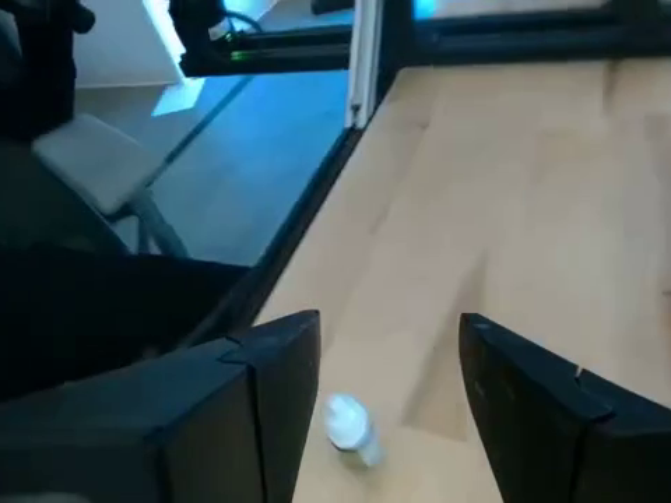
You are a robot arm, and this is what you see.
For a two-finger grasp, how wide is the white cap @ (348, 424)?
1.7 centimeters
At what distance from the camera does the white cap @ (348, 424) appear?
17.3 centimeters
